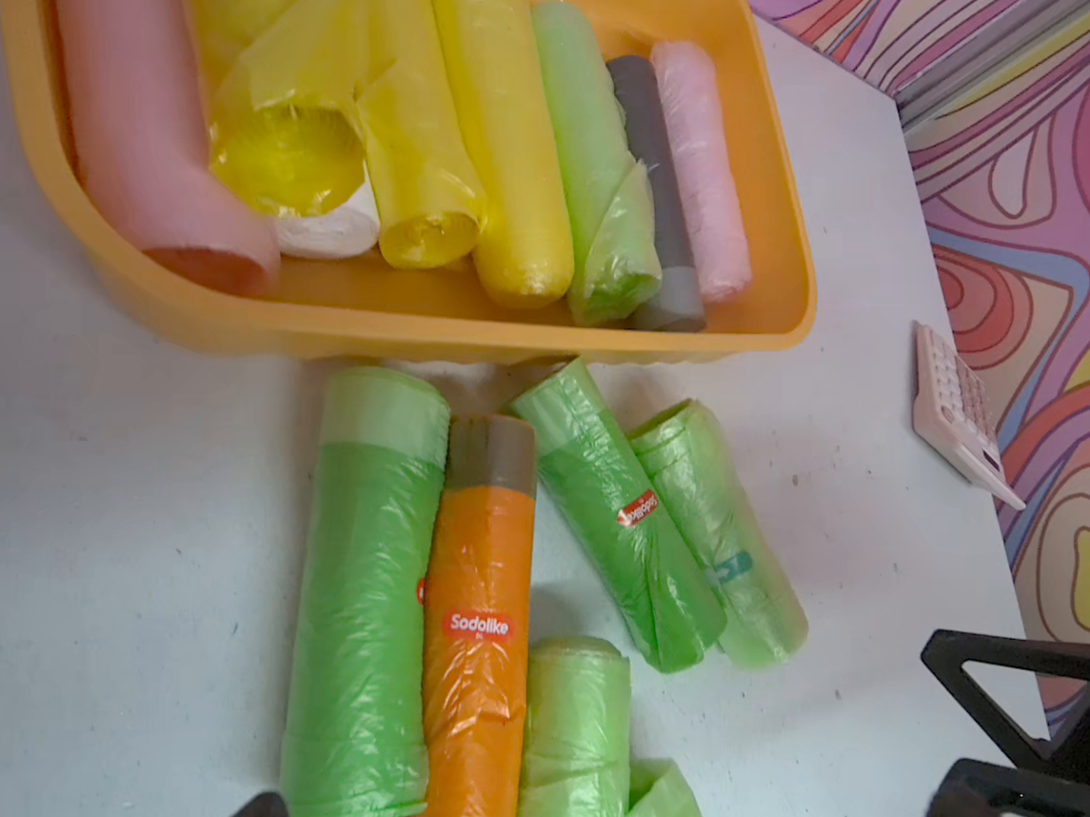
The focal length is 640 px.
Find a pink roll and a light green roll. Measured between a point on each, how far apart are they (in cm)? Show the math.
Pink roll: pixel (684, 68), depth ≈ 37.6 cm
Light green roll: pixel (678, 445), depth ≈ 31.8 cm
Gap across the image ≈ 21.0 cm
Depth gap = 37.6 − 31.8 = 5.8 cm
Distance = √(gap across the image² + depth gap²) = √(21.0² + 5.8²) = 21.8 cm
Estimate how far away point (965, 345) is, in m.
0.707
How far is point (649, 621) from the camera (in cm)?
30.4
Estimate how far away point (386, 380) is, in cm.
24.1
